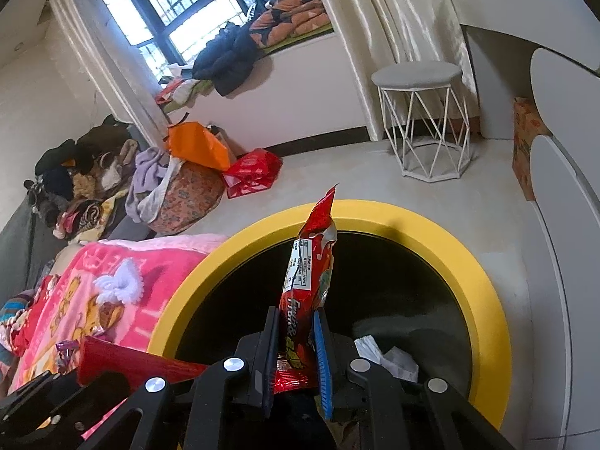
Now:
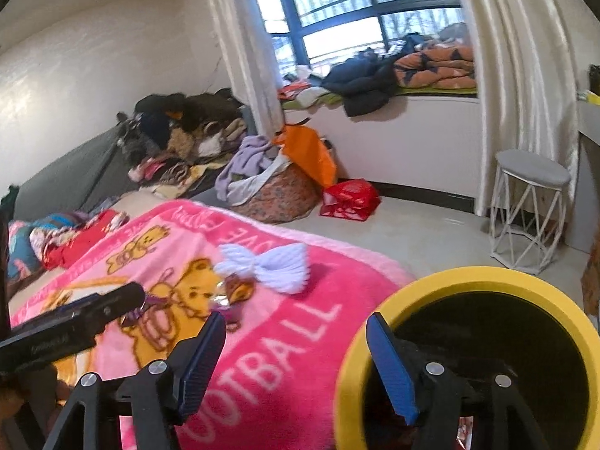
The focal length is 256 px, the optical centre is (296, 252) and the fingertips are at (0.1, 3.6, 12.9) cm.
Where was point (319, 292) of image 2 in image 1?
[154, 294]
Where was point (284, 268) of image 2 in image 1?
[128, 283]
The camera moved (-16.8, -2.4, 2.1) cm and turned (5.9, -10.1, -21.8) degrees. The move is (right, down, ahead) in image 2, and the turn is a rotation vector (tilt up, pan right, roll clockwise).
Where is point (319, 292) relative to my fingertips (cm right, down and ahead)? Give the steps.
Same point in image 1: (154, 294)
Lens distortion: too large to triangulate
Depth by eye ≈ 29.2 cm
Right of the camera = (x - centre x) · depth / focal length = (319 - 296) · 29.2 / 256 = 2.6 cm
Down from the camera = (y - centre y) · depth / focal length = (292 - 252) · 29.2 / 256 = 4.6 cm
Offset = (right, down, depth) - fingertips = (2.6, 4.6, 29.2) - (0.1, 3.6, 12.9) = (2.5, 1.0, 16.3) cm
Between the fingers? no
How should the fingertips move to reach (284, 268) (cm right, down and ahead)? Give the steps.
Same point in image 1: (128, 283)
Lens distortion: too large to triangulate
Depth by eye ≈ 30.8 cm
Right of the camera = (x - centre x) · depth / focal length = (284 - 296) · 30.8 / 256 = -1.4 cm
Down from the camera = (y - centre y) · depth / focal length = (268 - 252) · 30.8 / 256 = 1.9 cm
Offset = (right, down, depth) - fingertips = (-1.4, 1.9, 30.8) - (0.1, 3.6, 12.9) = (-1.5, -1.7, 17.9) cm
Between the fingers? no
